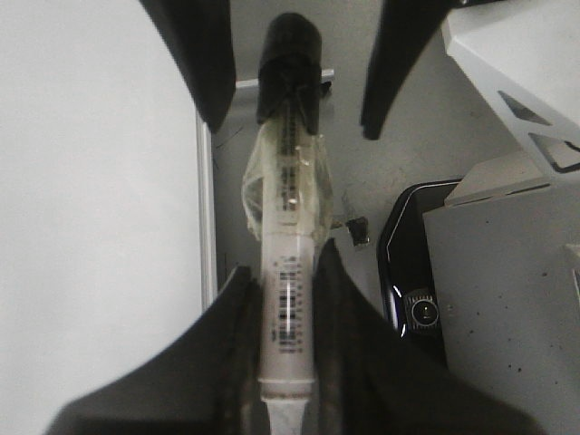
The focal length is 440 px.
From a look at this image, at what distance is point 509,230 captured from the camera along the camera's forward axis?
23.55 inches

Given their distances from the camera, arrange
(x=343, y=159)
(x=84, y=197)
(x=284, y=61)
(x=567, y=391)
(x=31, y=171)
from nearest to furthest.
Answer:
(x=284, y=61) → (x=31, y=171) → (x=84, y=197) → (x=567, y=391) → (x=343, y=159)

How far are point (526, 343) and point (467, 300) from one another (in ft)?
0.489

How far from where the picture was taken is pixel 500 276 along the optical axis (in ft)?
2.049

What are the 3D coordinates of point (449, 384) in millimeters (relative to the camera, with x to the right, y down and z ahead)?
(24, 28, 68)

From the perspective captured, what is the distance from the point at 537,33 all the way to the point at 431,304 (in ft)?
1.998

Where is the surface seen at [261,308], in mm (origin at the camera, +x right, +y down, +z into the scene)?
(-8, 29, 117)

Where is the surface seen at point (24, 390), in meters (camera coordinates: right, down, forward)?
(-0.182, 0.132, 0.306)

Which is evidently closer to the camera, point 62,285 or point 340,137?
point 62,285

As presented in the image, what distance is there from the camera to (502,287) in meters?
0.621

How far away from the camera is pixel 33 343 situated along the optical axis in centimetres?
31.8

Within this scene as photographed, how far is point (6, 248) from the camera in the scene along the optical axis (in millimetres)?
298

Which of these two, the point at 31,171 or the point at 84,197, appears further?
the point at 84,197

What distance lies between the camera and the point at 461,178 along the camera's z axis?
3.459 feet

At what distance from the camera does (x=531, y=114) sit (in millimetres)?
394

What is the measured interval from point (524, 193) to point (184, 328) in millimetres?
446

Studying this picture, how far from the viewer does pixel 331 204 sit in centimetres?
14.7

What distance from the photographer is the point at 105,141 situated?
14.37 inches

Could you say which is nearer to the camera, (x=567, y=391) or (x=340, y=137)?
(x=567, y=391)

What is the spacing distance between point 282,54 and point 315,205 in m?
0.049

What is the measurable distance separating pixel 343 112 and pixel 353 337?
1136 mm

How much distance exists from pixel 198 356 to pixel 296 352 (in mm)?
43

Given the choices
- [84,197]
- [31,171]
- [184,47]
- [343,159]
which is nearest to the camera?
[184,47]
